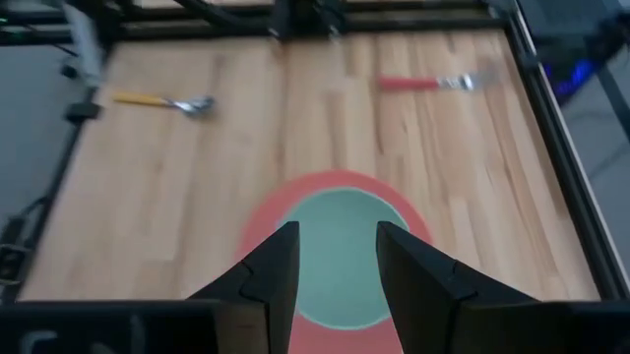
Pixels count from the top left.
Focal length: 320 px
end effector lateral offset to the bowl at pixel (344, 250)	Right by 28 millimeters
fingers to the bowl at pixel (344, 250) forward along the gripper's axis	239 millimeters
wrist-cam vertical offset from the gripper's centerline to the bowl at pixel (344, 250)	Down by 162 millimeters
